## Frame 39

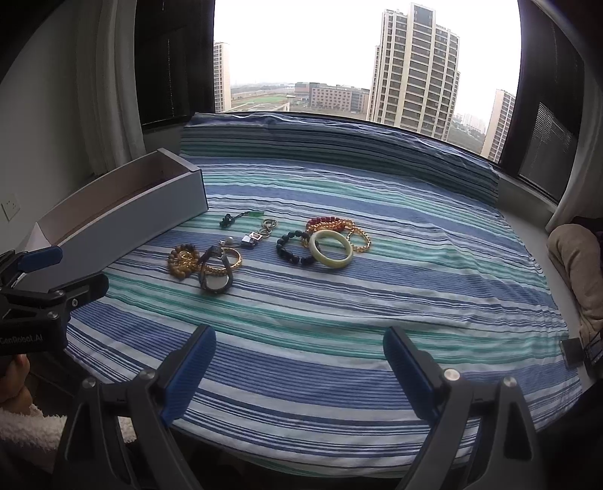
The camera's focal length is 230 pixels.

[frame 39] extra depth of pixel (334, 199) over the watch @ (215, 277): 180 millimetres
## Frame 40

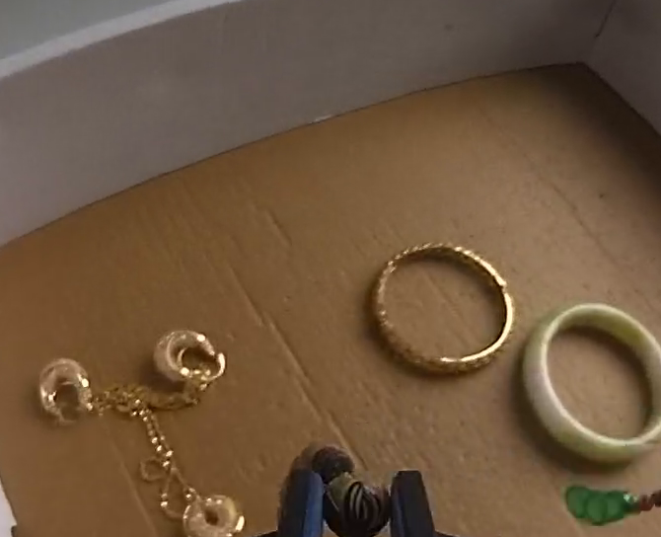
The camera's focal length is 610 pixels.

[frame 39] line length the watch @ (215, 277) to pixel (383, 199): 424 millimetres
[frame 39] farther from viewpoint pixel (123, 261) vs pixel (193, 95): pixel (193, 95)
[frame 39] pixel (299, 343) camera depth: 289 millimetres
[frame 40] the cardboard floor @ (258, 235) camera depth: 290 millimetres
